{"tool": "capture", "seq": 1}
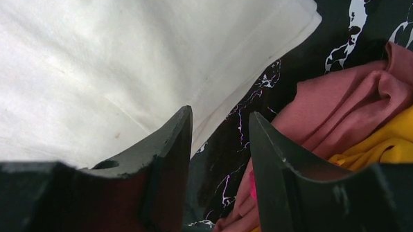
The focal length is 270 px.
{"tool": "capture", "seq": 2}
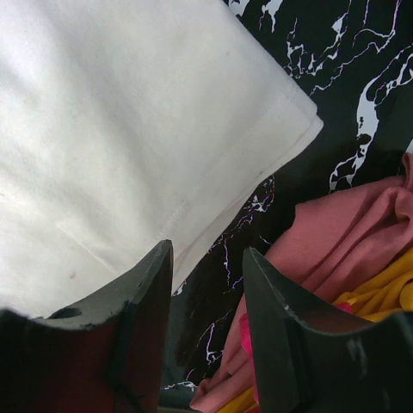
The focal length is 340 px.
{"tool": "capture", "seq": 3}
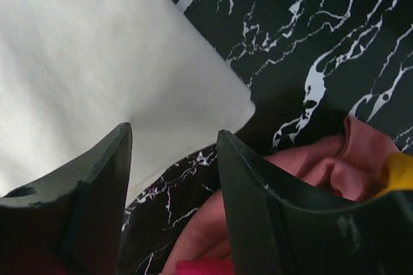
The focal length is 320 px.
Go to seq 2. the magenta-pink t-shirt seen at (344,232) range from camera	198 mm
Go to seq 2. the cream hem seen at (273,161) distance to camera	176 mm
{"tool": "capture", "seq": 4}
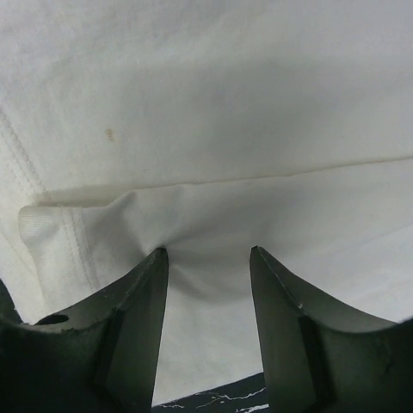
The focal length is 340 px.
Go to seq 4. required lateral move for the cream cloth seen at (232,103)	right
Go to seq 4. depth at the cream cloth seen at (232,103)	121 mm
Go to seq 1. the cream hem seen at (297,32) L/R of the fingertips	right
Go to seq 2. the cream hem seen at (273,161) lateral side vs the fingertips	right
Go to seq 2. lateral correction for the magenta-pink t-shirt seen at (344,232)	right
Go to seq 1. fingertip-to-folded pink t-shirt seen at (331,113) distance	95 mm
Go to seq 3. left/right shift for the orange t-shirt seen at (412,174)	right: 132 mm
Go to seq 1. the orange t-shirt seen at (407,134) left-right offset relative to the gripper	right: 124 mm
